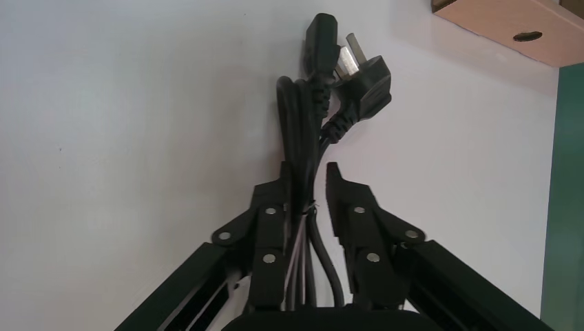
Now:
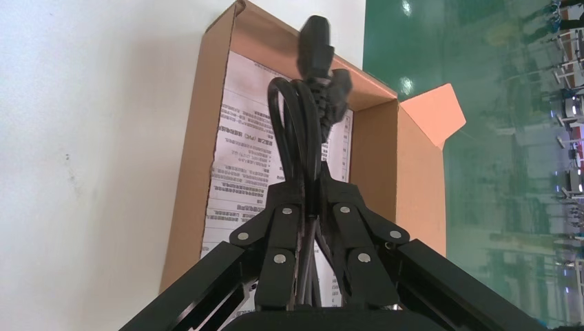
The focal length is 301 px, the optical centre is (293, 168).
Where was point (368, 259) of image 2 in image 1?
on the gripper
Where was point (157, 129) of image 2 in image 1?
out of view
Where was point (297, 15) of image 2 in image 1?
out of view
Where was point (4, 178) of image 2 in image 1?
out of view
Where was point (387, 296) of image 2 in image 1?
on the gripper
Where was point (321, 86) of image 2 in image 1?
moved
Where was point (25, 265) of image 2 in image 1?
out of view
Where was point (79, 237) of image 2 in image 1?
out of view
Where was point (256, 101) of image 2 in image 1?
out of view
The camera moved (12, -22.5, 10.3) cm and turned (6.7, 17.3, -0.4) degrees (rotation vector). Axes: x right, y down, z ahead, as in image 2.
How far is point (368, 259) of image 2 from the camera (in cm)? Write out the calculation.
In image 1: it moves with the camera, so can't triangulate
Depth ~ 8.6 cm
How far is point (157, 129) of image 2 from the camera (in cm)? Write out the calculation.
In image 1: out of view, so can't triangulate
Depth ~ 18.9 cm
